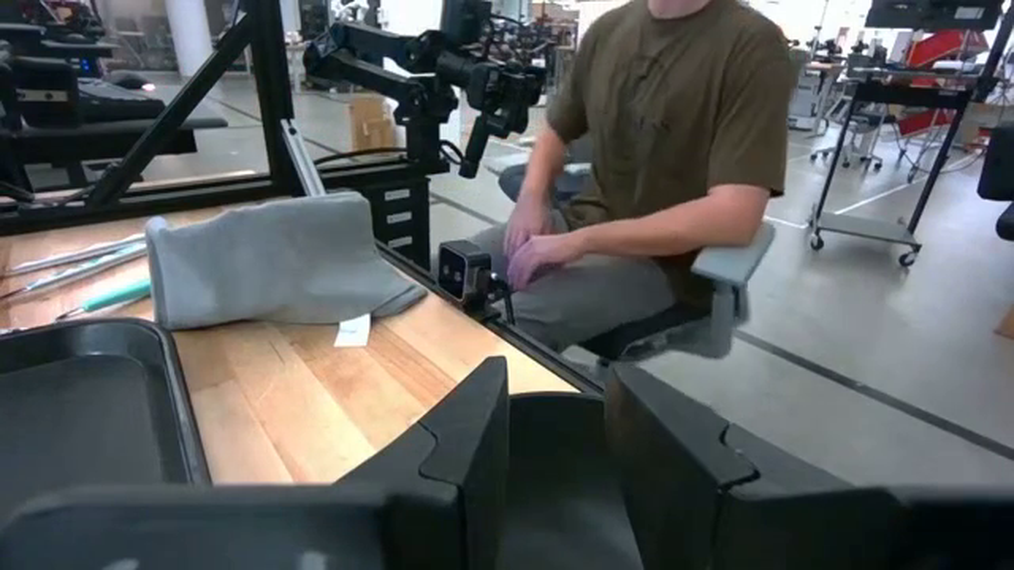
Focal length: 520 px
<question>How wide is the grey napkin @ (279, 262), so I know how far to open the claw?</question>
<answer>10.1 cm.</answer>
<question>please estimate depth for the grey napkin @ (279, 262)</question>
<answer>42.2 cm.</answer>
